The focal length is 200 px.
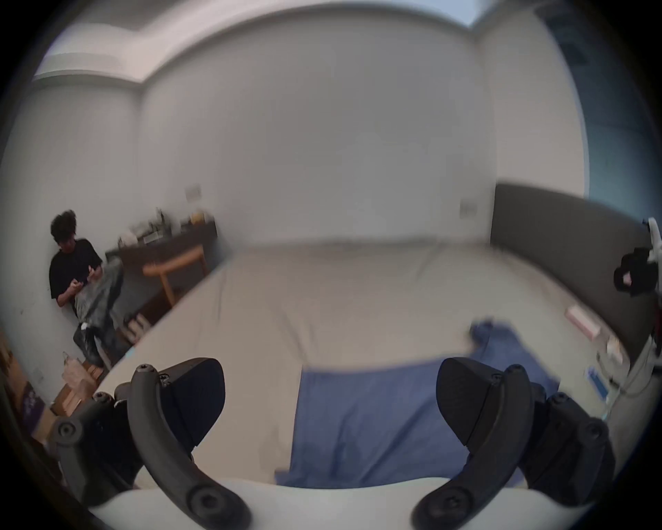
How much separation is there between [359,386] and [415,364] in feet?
0.523

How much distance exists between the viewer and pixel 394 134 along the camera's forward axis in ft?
3.563

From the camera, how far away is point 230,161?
3.945 ft

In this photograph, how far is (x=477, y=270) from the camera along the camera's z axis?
2.915 feet

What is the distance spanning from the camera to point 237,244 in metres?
1.464

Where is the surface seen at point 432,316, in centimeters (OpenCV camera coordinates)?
(34.8, 17.6, 60.4)

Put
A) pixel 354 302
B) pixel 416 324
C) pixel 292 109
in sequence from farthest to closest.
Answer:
pixel 292 109 → pixel 354 302 → pixel 416 324

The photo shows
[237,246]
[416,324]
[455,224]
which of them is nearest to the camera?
[416,324]

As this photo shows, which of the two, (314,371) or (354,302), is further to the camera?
(354,302)

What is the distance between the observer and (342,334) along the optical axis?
22.48 inches

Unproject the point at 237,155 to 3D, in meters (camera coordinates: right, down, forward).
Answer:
(-0.692, -0.807, 1.186)

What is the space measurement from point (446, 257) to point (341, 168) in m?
0.885

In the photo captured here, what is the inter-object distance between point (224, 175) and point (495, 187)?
6.970ft

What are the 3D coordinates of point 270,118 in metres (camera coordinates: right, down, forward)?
(-0.424, -1.027, 1.071)

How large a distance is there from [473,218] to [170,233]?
2231 mm

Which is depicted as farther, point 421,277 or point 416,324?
point 421,277

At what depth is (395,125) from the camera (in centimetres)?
105.6

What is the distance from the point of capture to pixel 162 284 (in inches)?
32.96

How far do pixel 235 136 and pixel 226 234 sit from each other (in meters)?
0.774

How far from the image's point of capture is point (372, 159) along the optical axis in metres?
1.171

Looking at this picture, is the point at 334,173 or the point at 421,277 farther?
the point at 334,173

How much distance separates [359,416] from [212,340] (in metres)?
0.498

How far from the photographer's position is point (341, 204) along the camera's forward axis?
1308 mm
